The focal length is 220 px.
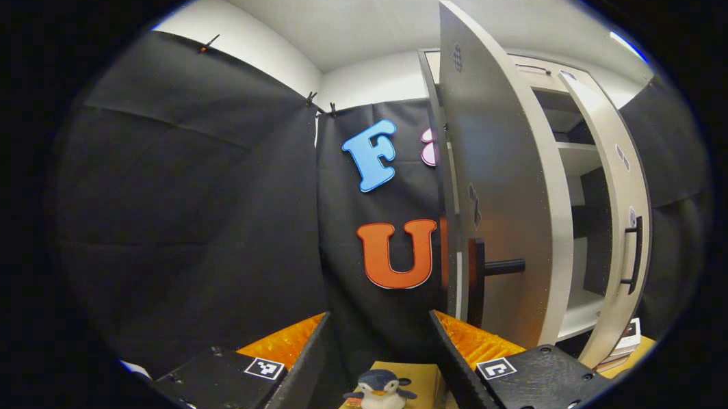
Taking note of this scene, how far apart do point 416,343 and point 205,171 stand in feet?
3.845

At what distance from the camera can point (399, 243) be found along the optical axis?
93.5cm

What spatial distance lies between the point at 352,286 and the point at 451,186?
31.39 inches

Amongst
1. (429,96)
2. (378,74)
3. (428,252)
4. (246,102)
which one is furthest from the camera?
(378,74)

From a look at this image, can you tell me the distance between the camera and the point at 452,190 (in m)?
0.332

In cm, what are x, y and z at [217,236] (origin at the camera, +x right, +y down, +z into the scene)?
(-43.5, 9.7, 53.3)

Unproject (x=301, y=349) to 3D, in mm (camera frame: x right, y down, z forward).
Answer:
(-35, 85, 88)

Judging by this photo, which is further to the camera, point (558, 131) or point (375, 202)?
point (375, 202)

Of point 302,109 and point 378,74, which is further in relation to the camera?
point 378,74

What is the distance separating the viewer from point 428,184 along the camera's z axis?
936mm

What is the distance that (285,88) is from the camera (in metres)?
0.802

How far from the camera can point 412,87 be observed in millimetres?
1334

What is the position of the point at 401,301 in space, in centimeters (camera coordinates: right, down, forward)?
(16.2, 49.6, 88.8)

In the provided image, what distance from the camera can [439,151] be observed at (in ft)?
1.142

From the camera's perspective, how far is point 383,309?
0.900 metres

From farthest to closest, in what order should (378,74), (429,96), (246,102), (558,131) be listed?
(378,74), (246,102), (558,131), (429,96)

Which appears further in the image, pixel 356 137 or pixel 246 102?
pixel 356 137

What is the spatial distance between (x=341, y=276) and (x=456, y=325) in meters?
0.921

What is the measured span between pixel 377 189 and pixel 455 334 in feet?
2.987

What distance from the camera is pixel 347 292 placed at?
949mm

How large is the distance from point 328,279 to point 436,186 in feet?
2.301

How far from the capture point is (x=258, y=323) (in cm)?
58.8

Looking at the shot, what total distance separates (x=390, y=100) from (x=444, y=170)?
91.0 cm
